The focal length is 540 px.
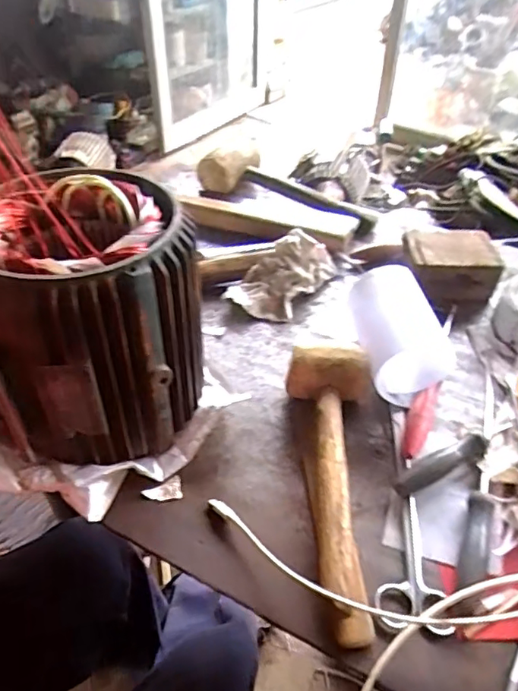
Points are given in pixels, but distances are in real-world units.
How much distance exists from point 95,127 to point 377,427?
6.987 feet

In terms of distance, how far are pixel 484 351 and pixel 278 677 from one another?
702mm

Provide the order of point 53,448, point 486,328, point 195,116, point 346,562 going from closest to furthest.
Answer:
point 346,562 < point 53,448 < point 486,328 < point 195,116

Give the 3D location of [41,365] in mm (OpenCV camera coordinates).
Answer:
(-153, 14, 377)

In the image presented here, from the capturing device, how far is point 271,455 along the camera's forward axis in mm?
501

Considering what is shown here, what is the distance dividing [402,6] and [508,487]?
76.39 inches

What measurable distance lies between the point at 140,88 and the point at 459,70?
1422 mm

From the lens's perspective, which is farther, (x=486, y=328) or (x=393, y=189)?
(x=393, y=189)

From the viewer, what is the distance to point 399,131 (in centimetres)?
203.1

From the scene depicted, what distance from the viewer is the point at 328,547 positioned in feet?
1.331

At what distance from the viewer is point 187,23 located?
2.262 m

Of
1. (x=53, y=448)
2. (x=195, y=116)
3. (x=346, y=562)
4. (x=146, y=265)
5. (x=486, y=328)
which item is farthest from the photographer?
(x=195, y=116)

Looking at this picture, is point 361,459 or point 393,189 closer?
point 361,459

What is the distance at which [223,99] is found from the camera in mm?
2510

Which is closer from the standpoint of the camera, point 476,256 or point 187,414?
point 187,414

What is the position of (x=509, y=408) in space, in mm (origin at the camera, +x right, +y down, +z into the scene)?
(248, 63, 532)

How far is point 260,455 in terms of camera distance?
500 millimetres

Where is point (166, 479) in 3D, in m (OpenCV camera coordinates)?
(-0.081, 0.118, 0.473)

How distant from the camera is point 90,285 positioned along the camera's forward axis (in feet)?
1.156

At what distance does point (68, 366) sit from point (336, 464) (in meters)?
0.229

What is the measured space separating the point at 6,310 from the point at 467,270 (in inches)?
20.21

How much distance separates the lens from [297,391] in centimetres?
52.3

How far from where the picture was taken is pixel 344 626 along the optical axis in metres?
0.385
